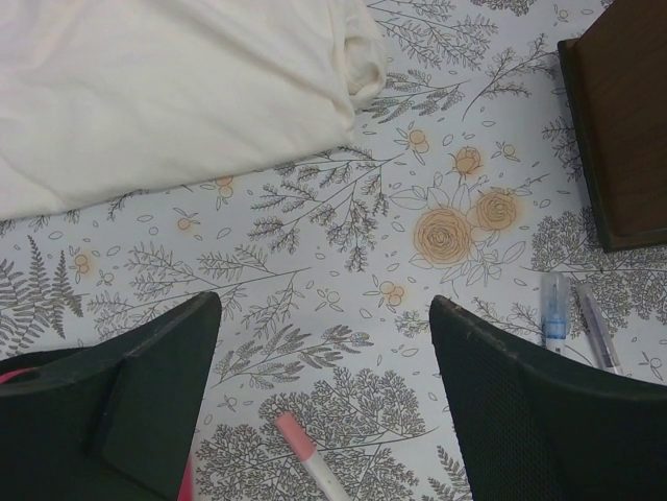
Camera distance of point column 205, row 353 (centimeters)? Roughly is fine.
around 13 cm

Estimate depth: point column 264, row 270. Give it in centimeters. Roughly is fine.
around 28 cm

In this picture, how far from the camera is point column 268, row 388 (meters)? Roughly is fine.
around 0.27 m

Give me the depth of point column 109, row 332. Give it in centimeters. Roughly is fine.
around 28 cm

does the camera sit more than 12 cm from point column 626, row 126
yes

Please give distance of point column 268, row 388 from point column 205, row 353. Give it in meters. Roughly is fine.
around 0.15 m

